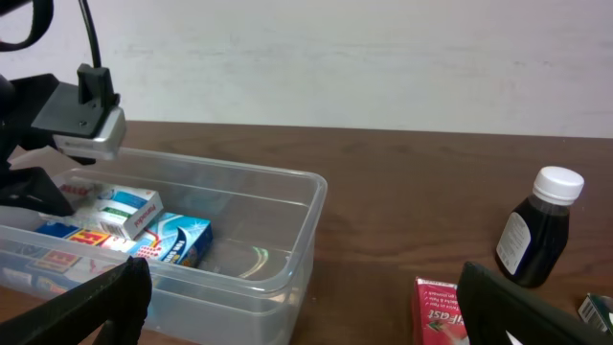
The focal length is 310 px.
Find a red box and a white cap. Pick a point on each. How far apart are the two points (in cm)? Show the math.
Red box: at (439, 330), depth: about 22.1 cm
White cap: at (558, 182), depth: about 24.4 cm
Gap in the image plane: about 14.9 cm
Depth gap = 24.4 - 22.1 = 2.3 cm
Distance = sqrt(gap in the image plane^2 + depth gap^2) = sqrt(14.9^2 + 2.3^2) = 15.1 cm
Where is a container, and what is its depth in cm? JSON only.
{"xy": [226, 302], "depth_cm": 19.1}
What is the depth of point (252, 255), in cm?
32.7
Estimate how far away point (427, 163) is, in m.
0.489
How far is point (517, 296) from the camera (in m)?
0.072
